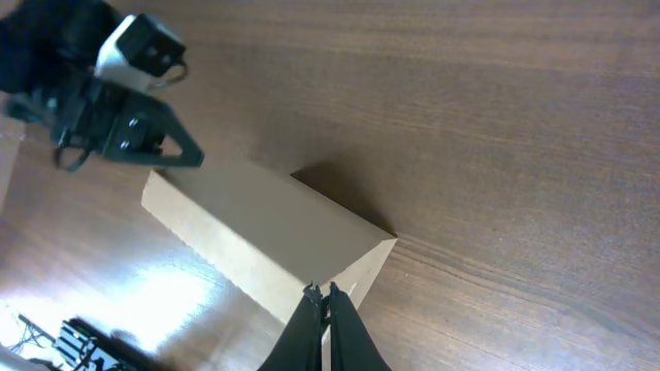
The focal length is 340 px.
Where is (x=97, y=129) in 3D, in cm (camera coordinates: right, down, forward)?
(-19.7, -4.8, 28.6)

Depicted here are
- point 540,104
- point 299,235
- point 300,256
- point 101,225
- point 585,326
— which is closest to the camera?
point 300,256

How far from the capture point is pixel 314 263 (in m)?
0.27

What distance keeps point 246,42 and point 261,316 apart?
0.46m

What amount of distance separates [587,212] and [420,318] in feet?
0.74

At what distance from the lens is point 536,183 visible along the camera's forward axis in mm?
392

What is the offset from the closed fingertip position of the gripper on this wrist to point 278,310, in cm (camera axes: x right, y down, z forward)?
(-3.5, 5.8, 15.3)

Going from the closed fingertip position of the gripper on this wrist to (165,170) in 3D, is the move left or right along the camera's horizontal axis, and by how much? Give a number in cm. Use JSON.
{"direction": "left", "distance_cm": 14.9}

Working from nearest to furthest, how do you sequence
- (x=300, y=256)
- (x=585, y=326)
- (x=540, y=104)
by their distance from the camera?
1. (x=300, y=256)
2. (x=585, y=326)
3. (x=540, y=104)

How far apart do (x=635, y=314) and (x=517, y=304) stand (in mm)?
108

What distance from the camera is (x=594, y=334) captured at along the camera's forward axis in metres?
0.36

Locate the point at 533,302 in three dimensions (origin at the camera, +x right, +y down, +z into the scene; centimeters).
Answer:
(23.6, 13.4, 37.9)

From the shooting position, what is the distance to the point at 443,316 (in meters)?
0.41

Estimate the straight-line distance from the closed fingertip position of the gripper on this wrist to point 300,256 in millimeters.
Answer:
180

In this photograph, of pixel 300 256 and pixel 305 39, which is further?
pixel 305 39

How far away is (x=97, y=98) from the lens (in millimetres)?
276

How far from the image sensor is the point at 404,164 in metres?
0.45

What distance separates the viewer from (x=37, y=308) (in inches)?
28.06

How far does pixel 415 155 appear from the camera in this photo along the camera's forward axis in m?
0.45

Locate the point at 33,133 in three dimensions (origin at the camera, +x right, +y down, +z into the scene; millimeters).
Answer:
(-704, -124, 796)

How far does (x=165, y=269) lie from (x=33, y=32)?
411 millimetres

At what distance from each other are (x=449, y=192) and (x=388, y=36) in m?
0.24

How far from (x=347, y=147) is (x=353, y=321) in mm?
424

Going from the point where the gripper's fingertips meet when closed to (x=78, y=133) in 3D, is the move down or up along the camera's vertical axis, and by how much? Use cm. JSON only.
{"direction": "up", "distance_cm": 7.8}

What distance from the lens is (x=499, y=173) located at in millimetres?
408

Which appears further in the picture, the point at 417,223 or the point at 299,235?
the point at 417,223

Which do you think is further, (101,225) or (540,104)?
(101,225)
